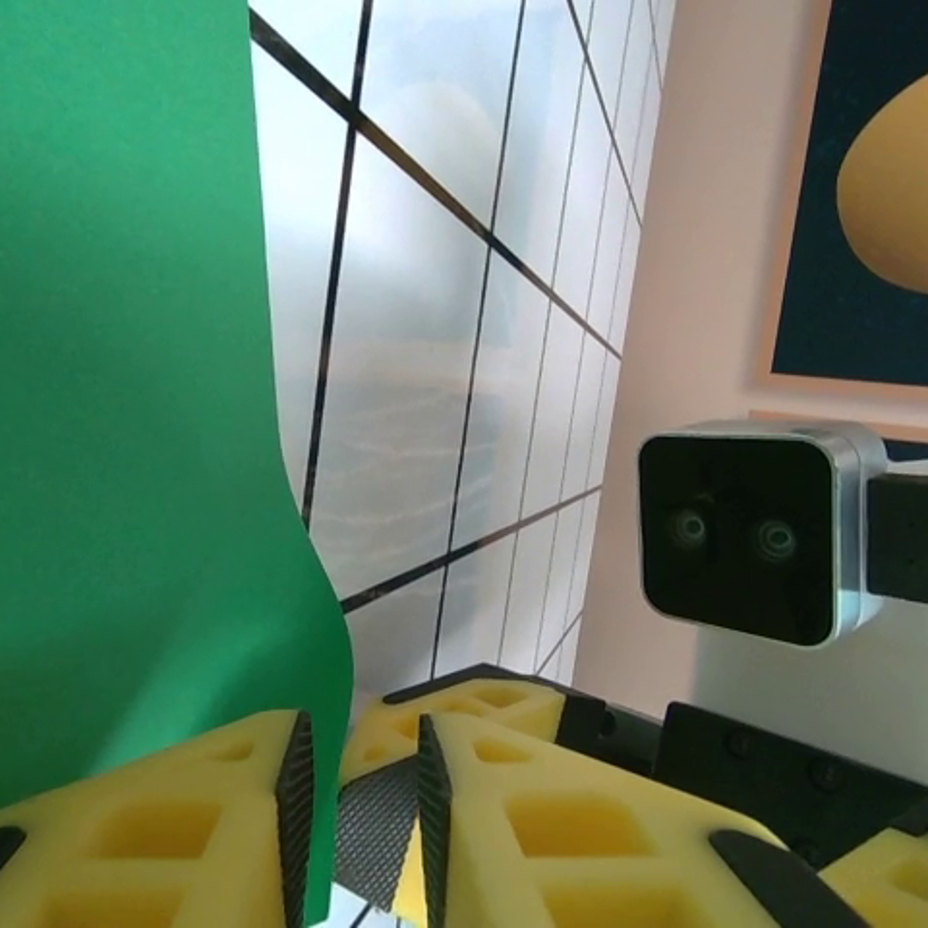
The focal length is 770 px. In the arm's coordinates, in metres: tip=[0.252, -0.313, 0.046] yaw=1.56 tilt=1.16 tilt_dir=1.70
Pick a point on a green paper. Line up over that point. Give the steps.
Green paper: pixel (29, 561)
Spot straight below the gripper: (150, 682)
Error right in the picture: about -0.015 m
Error up in the picture: about 0.025 m
Picture right, in the arm's axes = (cos(yaw), sin(yaw)) = (cos(1.56), sin(1.56)) = (0.011, 1.000)
Picture up, in the arm's axes = (-sin(yaw), cos(yaw)) = (-1.000, 0.011)
Move = error right * picture right + error up * picture up = -0.015 * (0.011, 1.000) + 0.025 * (-1.000, 0.011) = (-0.025, -0.015) m
Goal = tip + move = (0.252, -0.313) + (-0.025, -0.015) = (0.227, -0.328) m
Distance to move = sqrt((-0.025)^2 + (-0.015)^2) = 0.029 m
Lined up to begin with (within 0.02 m)? 0.029 >= 0.02, so no
